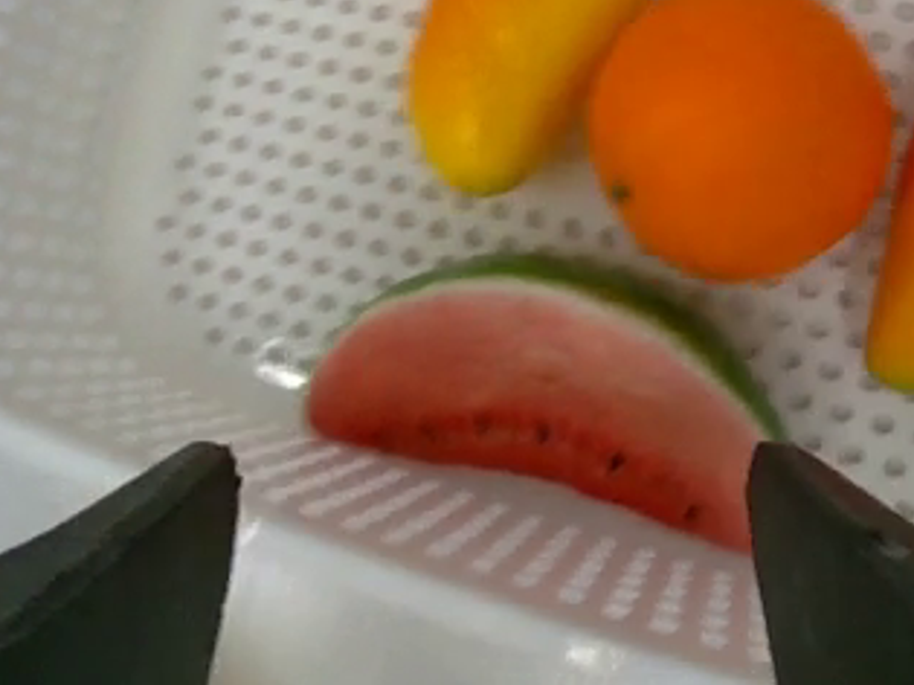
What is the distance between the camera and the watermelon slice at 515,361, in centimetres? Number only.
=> 31
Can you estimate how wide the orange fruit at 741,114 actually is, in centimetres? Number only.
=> 7
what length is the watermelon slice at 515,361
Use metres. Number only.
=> 0.12
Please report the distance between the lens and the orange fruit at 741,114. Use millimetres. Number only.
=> 280
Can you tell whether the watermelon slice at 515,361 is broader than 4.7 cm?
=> yes
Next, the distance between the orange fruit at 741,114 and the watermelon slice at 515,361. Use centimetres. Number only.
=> 9
